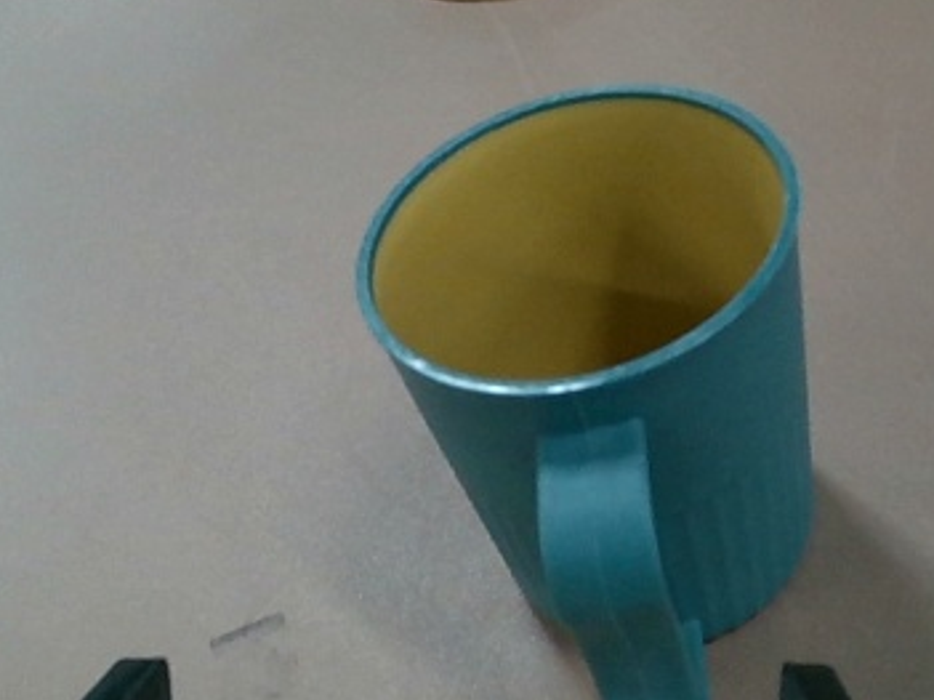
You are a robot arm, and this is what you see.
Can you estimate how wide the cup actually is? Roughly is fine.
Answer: 71 mm.
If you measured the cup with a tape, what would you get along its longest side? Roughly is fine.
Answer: 121 mm.
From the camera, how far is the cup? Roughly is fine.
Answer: 161 mm.
